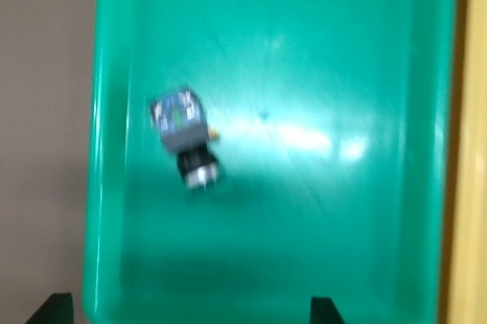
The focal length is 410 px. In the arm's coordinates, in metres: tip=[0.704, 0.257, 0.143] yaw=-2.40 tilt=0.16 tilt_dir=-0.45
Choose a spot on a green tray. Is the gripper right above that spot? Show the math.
Green tray: pixel (281, 13)
Going straight down, the gripper lands at: (218, 242)
Offset right in the picture ≈ 0.052 m
Offset up in the picture ≈ 0.176 m
Picture right, in the arm's axes = (cos(yaw), sin(yaw)) = (cos(-2.40), sin(-2.40)) = (-0.737, -0.675)
Picture up, in the arm's axes = (-sin(yaw), cos(yaw)) = (0.675, -0.737)
Move = offset right × picture right + offset up × picture up = 0.052 × (-0.737, -0.675) + 0.176 × (0.675, -0.737) = (0.080, -0.165) m
Goal = tip + move = (0.704, 0.257) + (0.080, -0.165) = (0.784, 0.092) m
Distance to move = √(0.080² + (-0.165)²) = 0.183 m
Lined up (within 0.02 m)? 0.183 ≥ 0.02, so no
